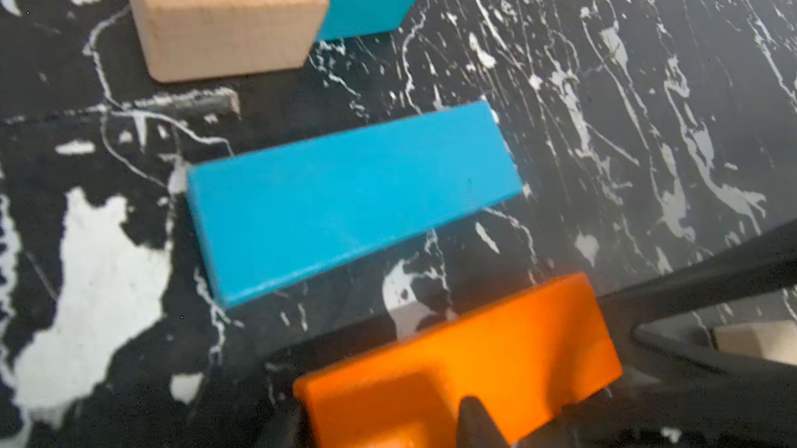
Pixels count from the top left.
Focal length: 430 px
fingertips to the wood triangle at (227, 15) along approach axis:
3.9 cm
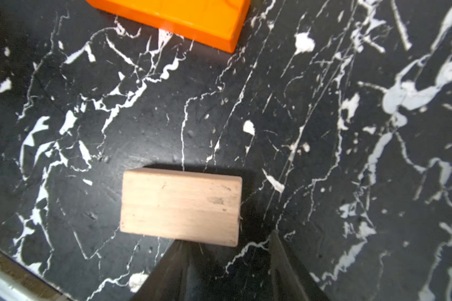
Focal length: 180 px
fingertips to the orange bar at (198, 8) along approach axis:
4.3 cm
